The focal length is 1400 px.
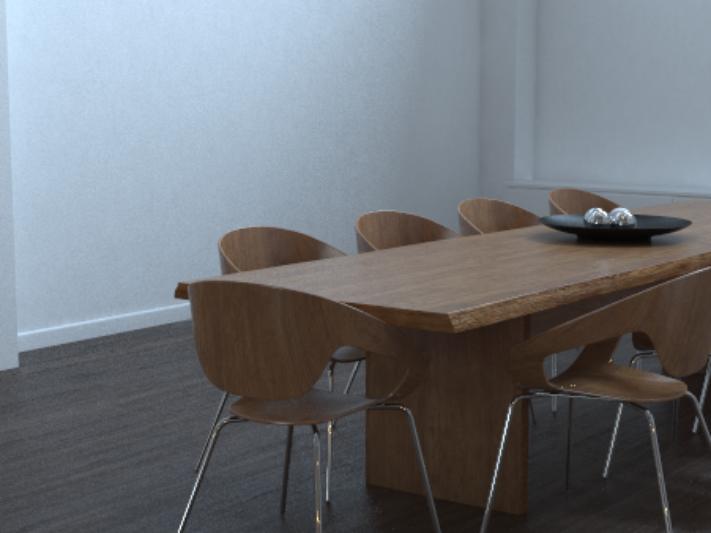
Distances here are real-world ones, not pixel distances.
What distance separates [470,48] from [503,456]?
6.22 metres

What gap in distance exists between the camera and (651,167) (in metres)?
9.89

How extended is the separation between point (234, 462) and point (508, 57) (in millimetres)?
5845

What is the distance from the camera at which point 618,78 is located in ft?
32.7

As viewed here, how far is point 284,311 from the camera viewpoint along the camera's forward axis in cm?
358

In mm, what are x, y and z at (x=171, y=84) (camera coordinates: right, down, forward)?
(-1014, -1002, 7757)

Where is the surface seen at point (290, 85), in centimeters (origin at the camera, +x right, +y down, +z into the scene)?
(-39, -110, 858)

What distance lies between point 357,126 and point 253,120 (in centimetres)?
103

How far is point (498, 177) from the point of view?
406 inches

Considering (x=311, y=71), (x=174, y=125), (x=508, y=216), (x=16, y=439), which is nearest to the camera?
(x=16, y=439)

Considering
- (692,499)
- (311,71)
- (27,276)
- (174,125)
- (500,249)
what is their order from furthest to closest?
1. (311,71)
2. (174,125)
3. (27,276)
4. (500,249)
5. (692,499)

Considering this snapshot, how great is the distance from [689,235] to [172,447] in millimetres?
2160

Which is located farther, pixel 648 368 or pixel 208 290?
pixel 648 368

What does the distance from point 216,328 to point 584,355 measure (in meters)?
1.33

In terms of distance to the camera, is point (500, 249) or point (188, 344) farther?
point (188, 344)

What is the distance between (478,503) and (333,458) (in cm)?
76

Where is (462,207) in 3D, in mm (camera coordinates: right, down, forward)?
(468, -258, 6094)

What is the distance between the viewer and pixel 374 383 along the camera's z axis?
465 centimetres

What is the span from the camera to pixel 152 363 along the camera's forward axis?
6746 millimetres

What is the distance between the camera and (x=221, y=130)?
811cm

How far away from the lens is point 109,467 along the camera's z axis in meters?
4.93

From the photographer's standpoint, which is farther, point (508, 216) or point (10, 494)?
point (508, 216)

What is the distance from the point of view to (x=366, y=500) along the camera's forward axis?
4523mm
